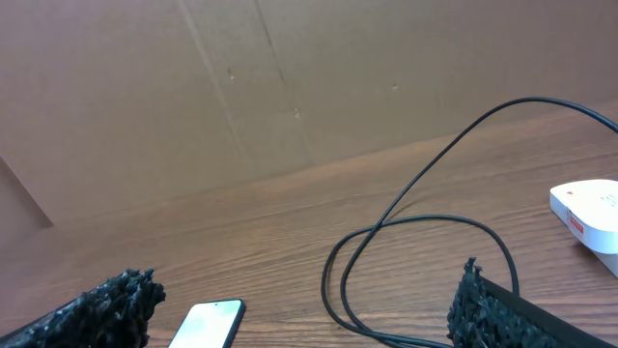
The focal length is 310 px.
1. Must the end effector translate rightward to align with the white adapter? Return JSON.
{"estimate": true}
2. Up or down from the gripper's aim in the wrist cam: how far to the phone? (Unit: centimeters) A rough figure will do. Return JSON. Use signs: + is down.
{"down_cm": 23}
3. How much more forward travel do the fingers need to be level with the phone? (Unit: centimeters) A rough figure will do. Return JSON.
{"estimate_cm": 17}
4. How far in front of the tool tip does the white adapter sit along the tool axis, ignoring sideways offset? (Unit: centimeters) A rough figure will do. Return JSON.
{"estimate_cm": 15}
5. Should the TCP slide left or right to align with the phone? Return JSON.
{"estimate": "left"}
